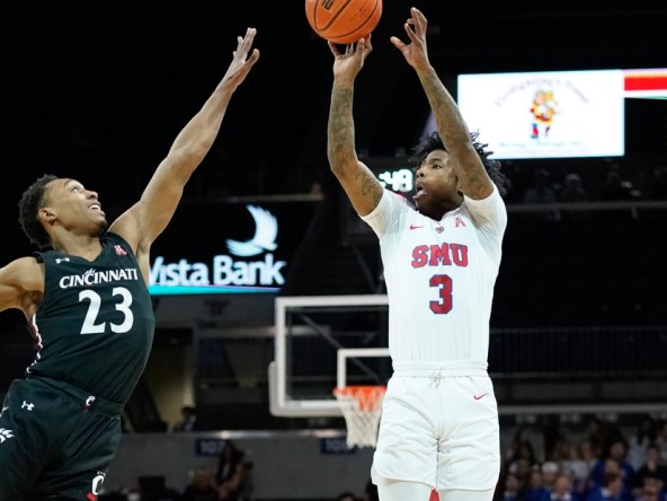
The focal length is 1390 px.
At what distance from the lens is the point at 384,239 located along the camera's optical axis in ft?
20.4

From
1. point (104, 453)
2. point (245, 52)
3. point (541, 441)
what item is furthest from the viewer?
point (541, 441)

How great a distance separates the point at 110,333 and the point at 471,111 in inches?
503

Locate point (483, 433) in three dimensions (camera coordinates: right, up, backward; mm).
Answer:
(629, -766, -5807)

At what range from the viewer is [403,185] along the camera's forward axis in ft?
43.5

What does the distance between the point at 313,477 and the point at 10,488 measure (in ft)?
47.5

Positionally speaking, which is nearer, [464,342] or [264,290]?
[464,342]

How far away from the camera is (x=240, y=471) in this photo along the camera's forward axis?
17.8 m

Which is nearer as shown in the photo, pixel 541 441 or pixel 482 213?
pixel 482 213

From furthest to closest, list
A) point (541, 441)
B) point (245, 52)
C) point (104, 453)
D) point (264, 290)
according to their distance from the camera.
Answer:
1. point (264, 290)
2. point (541, 441)
3. point (245, 52)
4. point (104, 453)

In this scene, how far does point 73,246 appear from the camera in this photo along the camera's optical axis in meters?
5.89

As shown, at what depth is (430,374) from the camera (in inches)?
231

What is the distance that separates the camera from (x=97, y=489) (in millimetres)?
5534

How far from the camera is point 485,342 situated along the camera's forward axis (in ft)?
19.8

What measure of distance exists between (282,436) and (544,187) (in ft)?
18.3

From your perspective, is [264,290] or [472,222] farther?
[264,290]

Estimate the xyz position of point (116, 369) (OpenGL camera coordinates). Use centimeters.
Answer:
(-88, -48, -563)

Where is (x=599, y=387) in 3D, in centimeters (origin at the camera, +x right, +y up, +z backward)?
(378, -194, -1969)

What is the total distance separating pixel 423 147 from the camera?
643 centimetres

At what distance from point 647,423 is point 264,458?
547 centimetres

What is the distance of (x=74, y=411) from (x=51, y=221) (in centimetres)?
90

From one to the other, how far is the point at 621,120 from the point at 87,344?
13.4 meters

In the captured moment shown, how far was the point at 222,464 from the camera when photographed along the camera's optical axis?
715 inches
